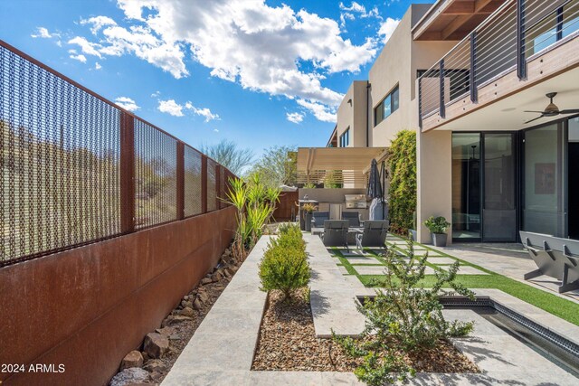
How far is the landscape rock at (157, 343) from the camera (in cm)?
326.2
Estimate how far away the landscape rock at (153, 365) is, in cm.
290.4
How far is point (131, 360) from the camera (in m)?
2.863
